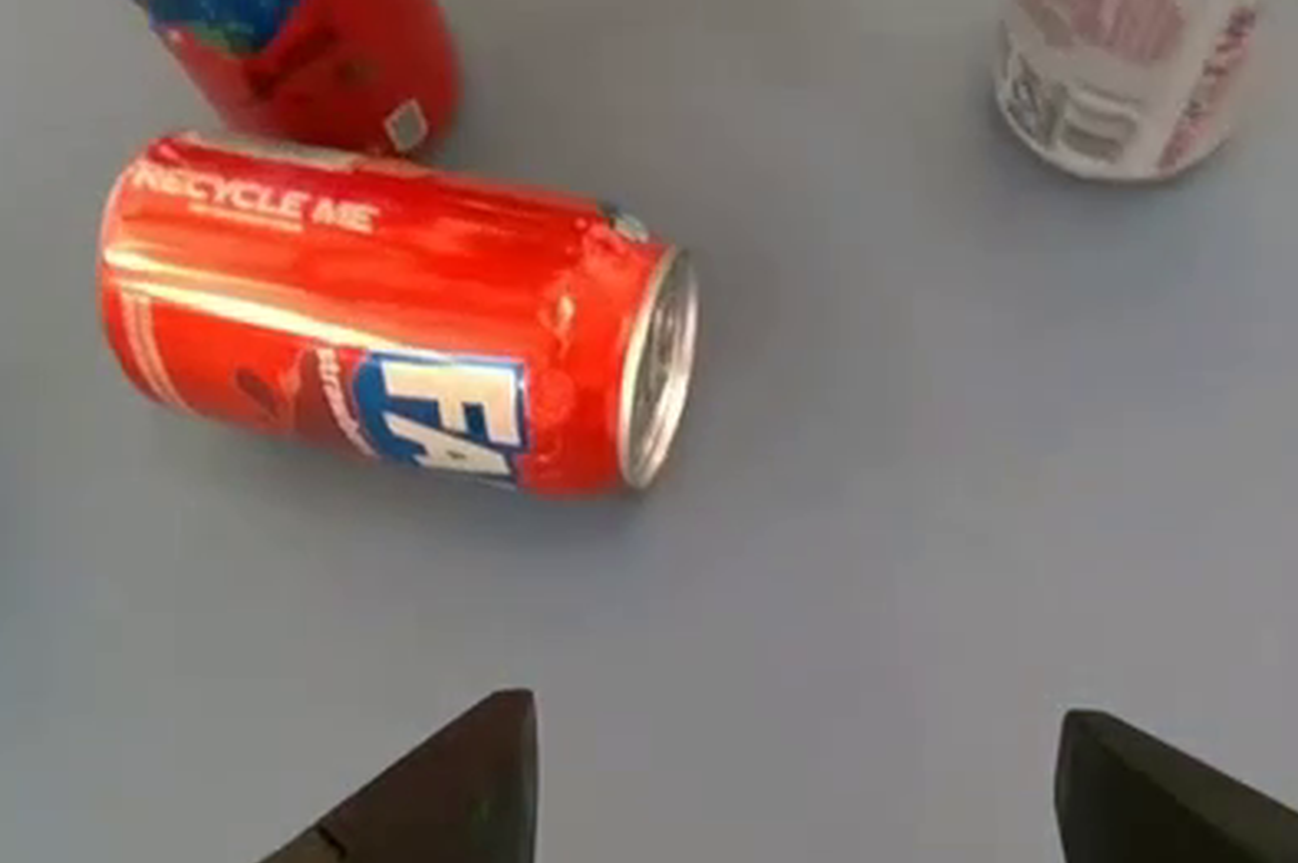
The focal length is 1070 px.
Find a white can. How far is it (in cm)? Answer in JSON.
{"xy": [1128, 77], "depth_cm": 24.8}
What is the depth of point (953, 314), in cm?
28.0
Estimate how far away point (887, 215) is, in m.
0.293
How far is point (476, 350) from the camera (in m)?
0.213
